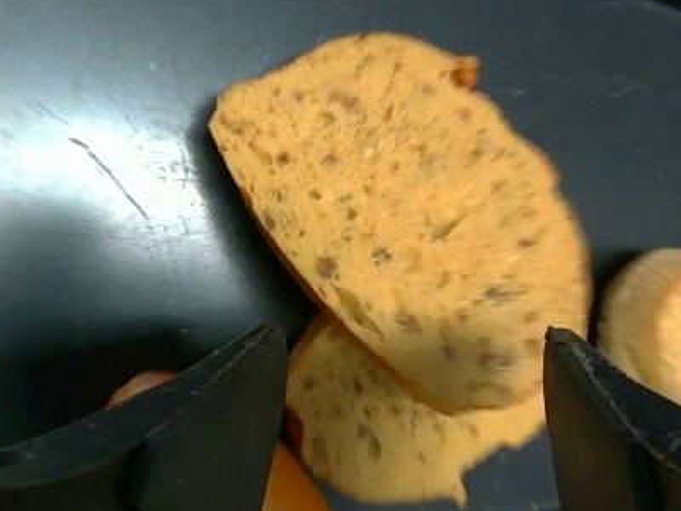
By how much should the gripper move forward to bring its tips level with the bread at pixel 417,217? ~4.2 centimeters.
